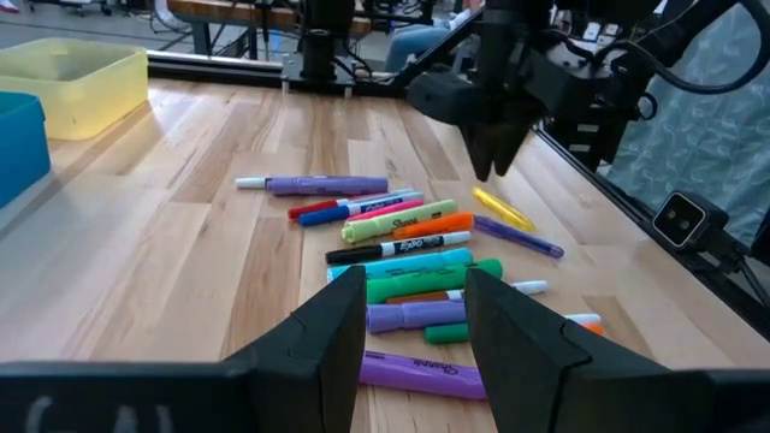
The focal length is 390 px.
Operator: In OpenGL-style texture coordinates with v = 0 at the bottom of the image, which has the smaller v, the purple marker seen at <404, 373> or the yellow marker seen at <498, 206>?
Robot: the purple marker
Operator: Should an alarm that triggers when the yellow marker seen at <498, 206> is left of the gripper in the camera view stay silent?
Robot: yes
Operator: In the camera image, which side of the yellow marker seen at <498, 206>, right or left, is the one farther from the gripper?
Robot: right
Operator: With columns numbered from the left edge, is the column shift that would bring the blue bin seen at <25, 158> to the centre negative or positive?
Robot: positive
